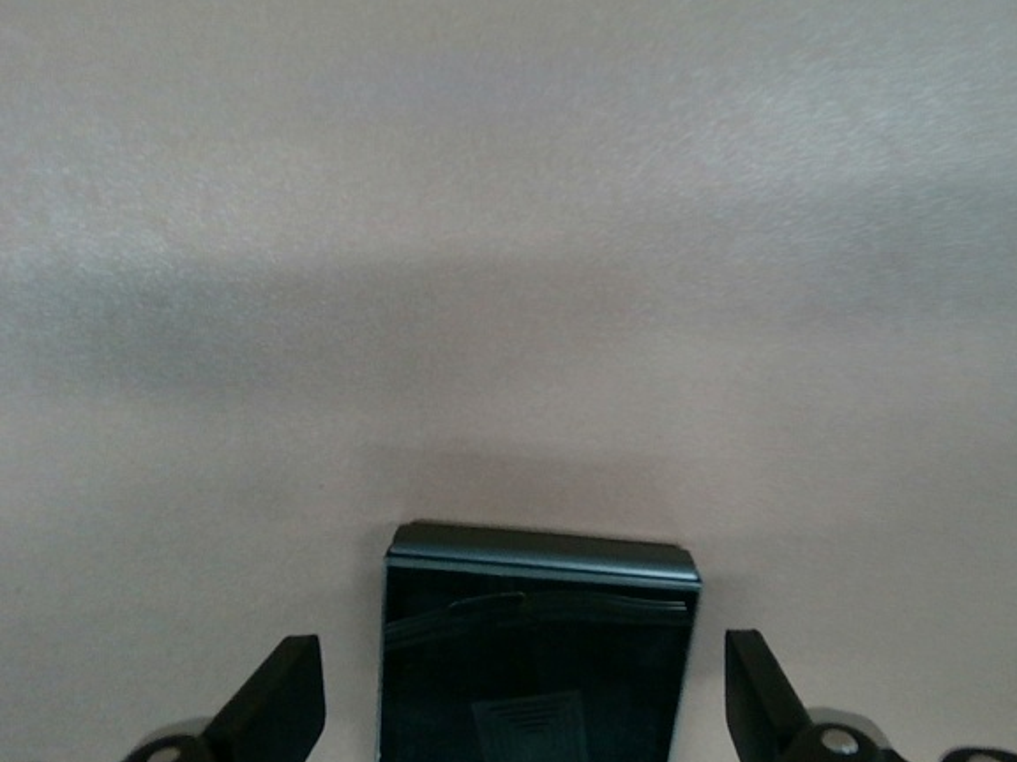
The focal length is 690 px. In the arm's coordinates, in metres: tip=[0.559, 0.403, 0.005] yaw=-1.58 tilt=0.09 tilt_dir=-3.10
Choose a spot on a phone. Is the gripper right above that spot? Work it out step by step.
Phone: pixel (535, 694)
Going straight down, the gripper lands at: (524, 644)
Offset right in the picture: about 0.002 m
Offset up in the picture: about -0.010 m
Picture right, in the arm's axes = (cos(yaw), sin(yaw)) = (cos(-1.58), sin(-1.58)) = (-0.009, -1.000)
Picture up, in the arm's axes = (-sin(yaw), cos(yaw)) = (1.000, -0.009)
Move = offset right * picture right + offset up * picture up = 0.002 * (-0.009, -1.000) + (-0.010) * (1.000, -0.009) = (-0.010, -0.002) m
New position = tip + move = (0.559, 0.403) + (-0.010, -0.002) = (0.549, 0.401) m
Distance to move = sqrt((-0.010)^2 + (-0.002)^2) = 0.010 m
Lined up (within 0.02 m)? 0.010 < 0.02, so yes
